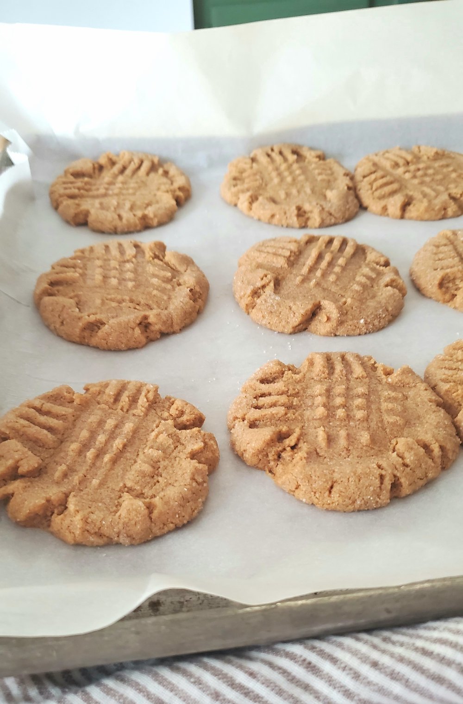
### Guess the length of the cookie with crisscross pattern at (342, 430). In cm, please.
7.4cm

